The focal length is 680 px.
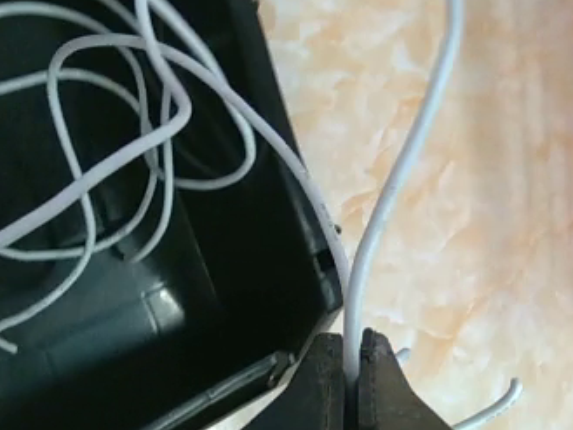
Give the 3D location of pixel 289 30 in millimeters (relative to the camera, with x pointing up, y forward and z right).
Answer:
(81, 306, 2)

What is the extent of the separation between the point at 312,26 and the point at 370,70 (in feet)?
0.121

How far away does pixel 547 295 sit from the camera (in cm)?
41.1

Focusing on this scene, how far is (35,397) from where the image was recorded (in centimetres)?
24.6

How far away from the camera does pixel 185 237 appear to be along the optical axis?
0.275 meters

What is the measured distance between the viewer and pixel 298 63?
0.308 meters

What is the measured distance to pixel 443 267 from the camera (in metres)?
0.361

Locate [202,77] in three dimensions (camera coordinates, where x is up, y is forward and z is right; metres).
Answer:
(0.040, 0.205, -0.024)

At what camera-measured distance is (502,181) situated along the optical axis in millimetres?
385

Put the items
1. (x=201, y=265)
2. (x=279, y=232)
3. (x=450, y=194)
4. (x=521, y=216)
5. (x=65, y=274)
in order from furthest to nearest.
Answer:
1. (x=521, y=216)
2. (x=450, y=194)
3. (x=201, y=265)
4. (x=65, y=274)
5. (x=279, y=232)

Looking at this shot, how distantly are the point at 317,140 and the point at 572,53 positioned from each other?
0.672 ft

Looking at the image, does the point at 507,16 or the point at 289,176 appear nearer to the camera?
the point at 289,176

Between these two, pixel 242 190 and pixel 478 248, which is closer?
pixel 242 190

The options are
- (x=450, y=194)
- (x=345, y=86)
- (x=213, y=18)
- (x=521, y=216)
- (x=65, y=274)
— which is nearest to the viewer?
(x=213, y=18)

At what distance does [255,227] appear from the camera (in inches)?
9.35

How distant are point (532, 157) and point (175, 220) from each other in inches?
9.09

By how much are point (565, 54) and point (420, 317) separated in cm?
19.5

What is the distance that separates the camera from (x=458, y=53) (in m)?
0.364

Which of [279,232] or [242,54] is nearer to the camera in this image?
[242,54]

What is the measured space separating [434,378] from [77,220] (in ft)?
0.679

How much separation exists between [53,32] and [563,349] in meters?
0.347

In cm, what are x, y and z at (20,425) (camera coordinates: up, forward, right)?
(-7.4, 24.2, -9.3)

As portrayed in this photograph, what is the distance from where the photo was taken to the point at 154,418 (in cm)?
23.1
